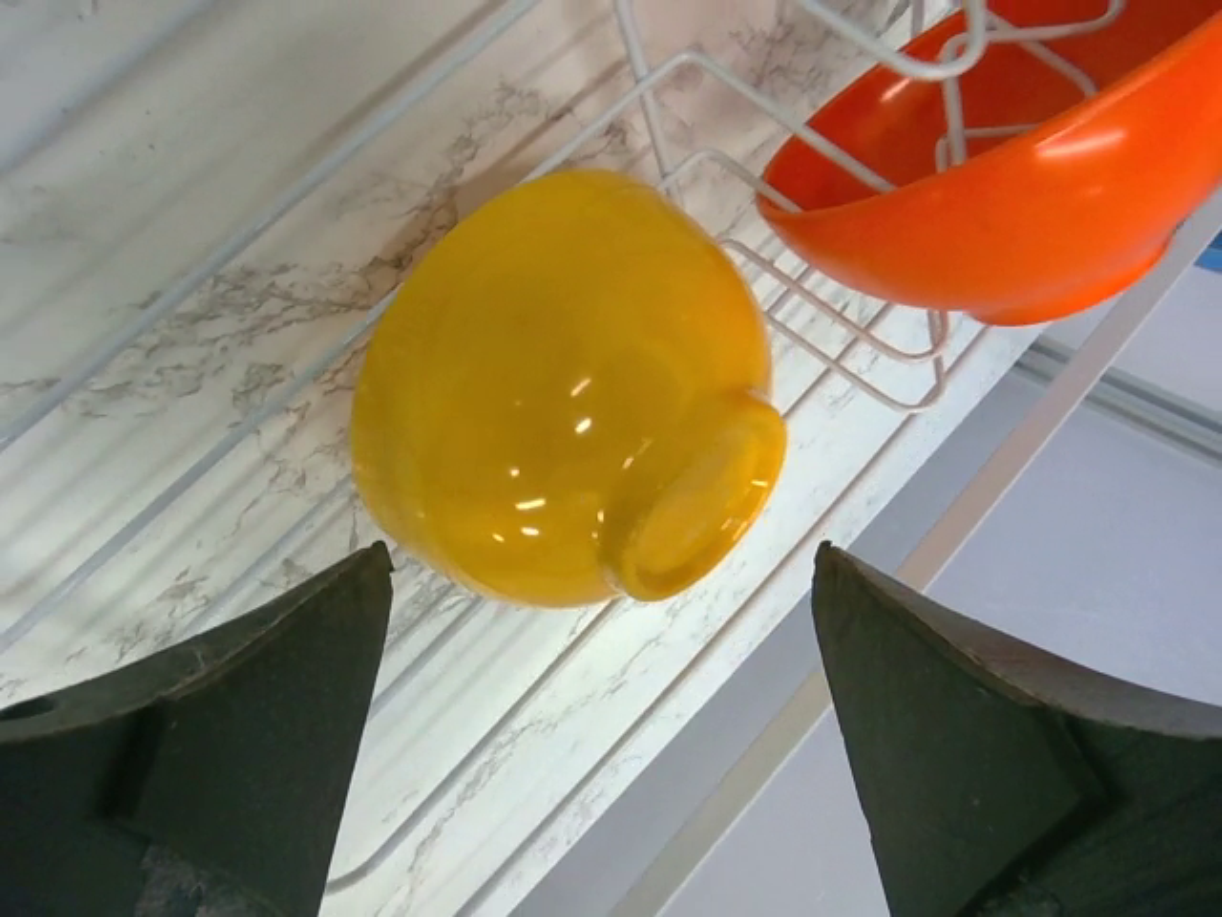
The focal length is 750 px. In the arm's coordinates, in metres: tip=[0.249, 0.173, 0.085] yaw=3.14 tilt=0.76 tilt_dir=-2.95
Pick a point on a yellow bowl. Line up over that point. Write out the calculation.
Yellow bowl: at (569, 434)
Where the gripper would land: (597, 564)
Gap right in the image ≈ 0.003 m
Gap up in the image ≈ 0.026 m
Image right, in the arm's axes = (cos(yaw), sin(yaw)) = (cos(3.14), sin(3.14)) = (-1.000, 0.002)
Image up, in the arm's axes = (-sin(yaw), cos(yaw)) = (-0.002, -1.000)
Move = gap right * image right + gap up * image up = 0.003 * (-1.000, 0.002) + 0.026 * (-0.002, -1.000) = (-0.003, -0.026) m
Target = tip + move = (0.249, 0.173) + (-0.003, -0.026) = (0.246, 0.147) m
Length of the move = sqrt((-0.003)^2 + (-0.026)^2) = 0.026 m
Lined up already (within 0.02 m)? 0.026 >= 0.02, so no
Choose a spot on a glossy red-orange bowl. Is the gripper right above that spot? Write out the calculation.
Glossy red-orange bowl: at (1058, 211)
Where the gripper would land: (597, 564)
Gap right in the image ≈ 0.082 m
Gap up in the image ≈ 0.059 m
Image right, in the arm's axes = (cos(yaw), sin(yaw)) = (cos(3.14), sin(3.14)) = (-1.000, 0.002)
Image up, in the arm's axes = (-sin(yaw), cos(yaw)) = (-0.002, -1.000)
Move = gap right * image right + gap up * image up = 0.082 * (-1.000, 0.002) + 0.059 * (-0.002, -1.000) = (-0.082, -0.059) m
Target = tip + move = (0.249, 0.173) + (-0.082, -0.059) = (0.167, 0.114) m
Length of the move = sqrt((-0.082)^2 + (-0.059)^2) = 0.101 m
Lined up (within 0.02 m)? 0.101 >= 0.02, so no
